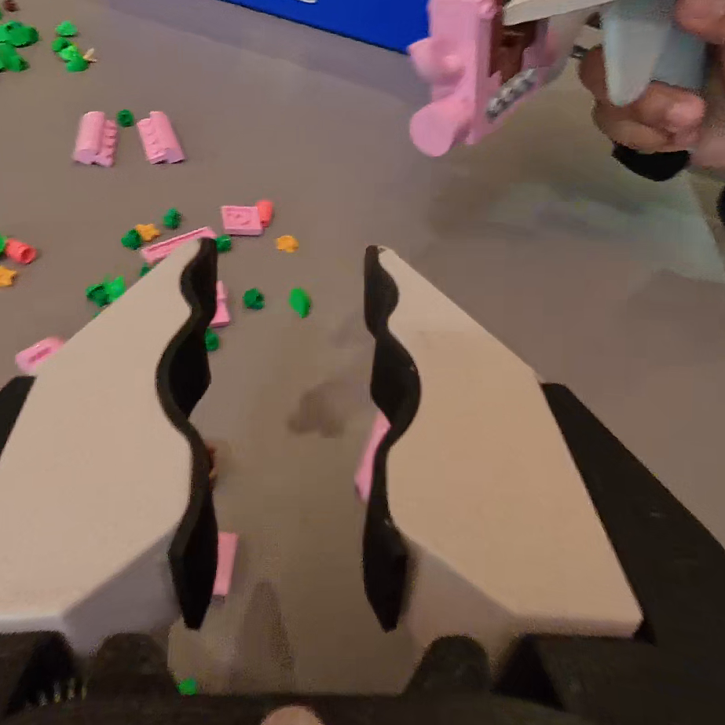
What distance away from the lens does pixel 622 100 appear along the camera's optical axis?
235mm

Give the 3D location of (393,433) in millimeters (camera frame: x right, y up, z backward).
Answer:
(4, -11, -104)

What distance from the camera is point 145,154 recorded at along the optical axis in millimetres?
289

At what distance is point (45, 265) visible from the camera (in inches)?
9.06

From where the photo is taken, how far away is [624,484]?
0.083 meters

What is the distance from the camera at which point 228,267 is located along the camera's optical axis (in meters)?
0.257

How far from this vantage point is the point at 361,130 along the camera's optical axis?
0.357 meters

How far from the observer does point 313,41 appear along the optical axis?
41.7cm

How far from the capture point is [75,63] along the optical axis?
31.7 centimetres

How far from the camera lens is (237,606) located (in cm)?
17.5
